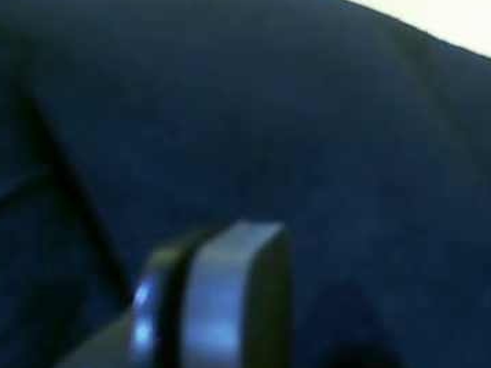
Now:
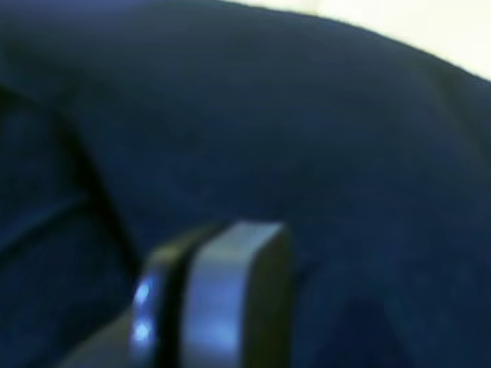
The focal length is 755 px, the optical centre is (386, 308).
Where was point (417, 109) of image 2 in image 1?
[374, 70]
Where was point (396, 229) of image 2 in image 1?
[353, 194]
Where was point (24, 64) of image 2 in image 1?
out of view
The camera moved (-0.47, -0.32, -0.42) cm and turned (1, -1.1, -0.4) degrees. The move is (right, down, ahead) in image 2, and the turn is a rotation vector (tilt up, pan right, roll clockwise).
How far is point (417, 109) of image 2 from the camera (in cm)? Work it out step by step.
Match in image 1: (374, 70)
Lens distortion: small
Without the rotation = (374, 70) rotated by (-1, 1.1, 0.4) degrees = (390, 84)
Shift in x = 390 - 417 = -27 px
Pixels from centre = 390 - 386 = 4 px
Depth = (focal length * move right - pixels from centre * move ahead) / shift = (755 * (-0.47) - 4 * (-0.42)) / (-27) = (-354.85 - (-1.68)) / (-27) = -353.17 / (-27) = 13.1 cm
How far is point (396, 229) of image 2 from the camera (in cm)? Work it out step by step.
Match in image 1: (353, 194)
Lens distortion: small
Without the rotation = (353, 194) rotated by (-1, 1.1, 0.4) degrees = (368, 207)
Shift in x = 368 - 396 = -28 px
Pixels from centre = 368 - 386 = -18 px
Depth = (focal length * move right - pixels from centre * move ahead) / shift = (755 * (-0.47) - (-18) * (-0.42)) / (-28) = (-354.85 - 7.56) / (-28) = -362.41 / (-28) = 12.9 cm
